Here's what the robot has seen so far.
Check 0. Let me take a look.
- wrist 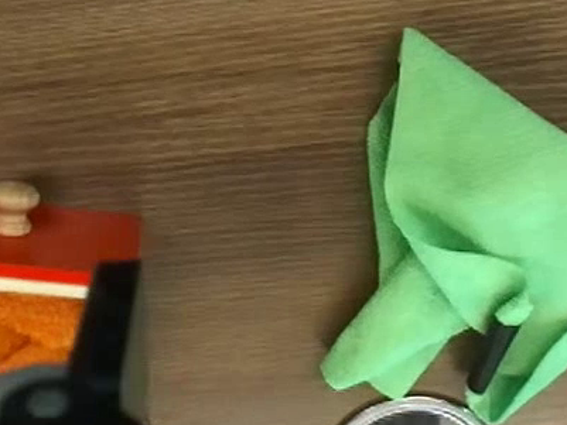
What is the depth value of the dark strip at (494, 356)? About 50.8cm.
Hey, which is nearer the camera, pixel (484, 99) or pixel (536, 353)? Pixel (484, 99).
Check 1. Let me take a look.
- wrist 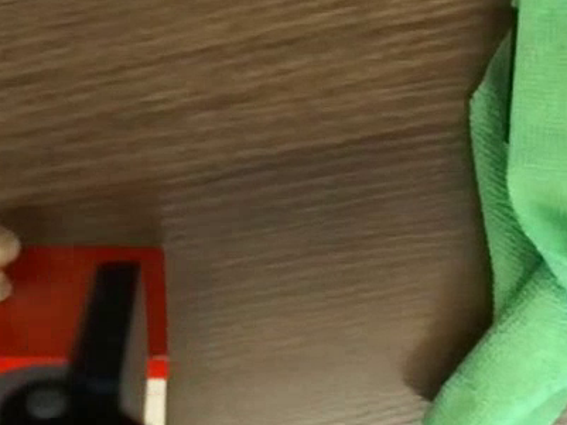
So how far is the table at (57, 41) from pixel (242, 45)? About 6.3cm.
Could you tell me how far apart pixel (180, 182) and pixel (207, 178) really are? About 1.0cm.
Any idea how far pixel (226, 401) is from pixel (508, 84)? About 16.2cm.
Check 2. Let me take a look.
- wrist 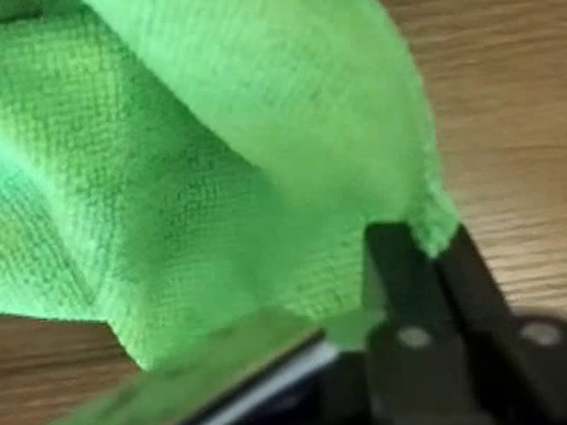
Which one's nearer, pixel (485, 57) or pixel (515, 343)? Pixel (515, 343).
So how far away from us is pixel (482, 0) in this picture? About 25.1cm.
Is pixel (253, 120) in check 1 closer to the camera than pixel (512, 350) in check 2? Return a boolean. False
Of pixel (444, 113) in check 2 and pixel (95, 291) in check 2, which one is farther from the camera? Pixel (444, 113) in check 2.
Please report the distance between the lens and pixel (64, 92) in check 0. About 48.9cm.
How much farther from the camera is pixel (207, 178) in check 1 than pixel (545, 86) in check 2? 10.1cm.
